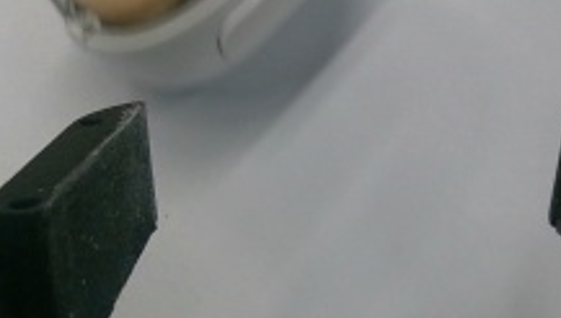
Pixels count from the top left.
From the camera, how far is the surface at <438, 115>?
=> approximately 8.7 inches
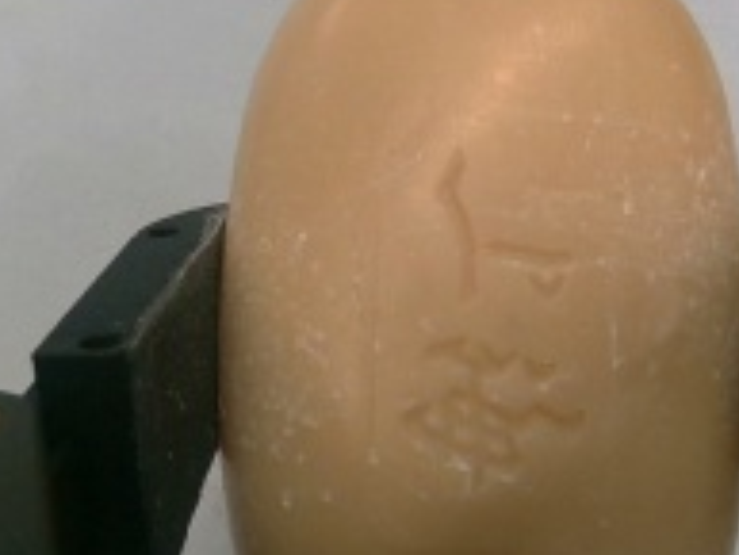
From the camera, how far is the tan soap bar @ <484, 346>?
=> approximately 3.1 inches
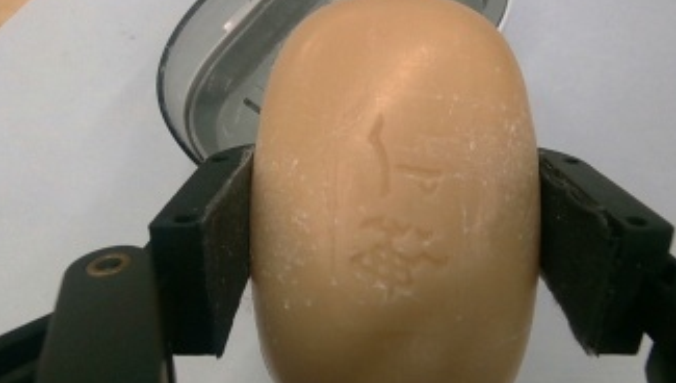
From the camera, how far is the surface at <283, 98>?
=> approximately 3.6 inches
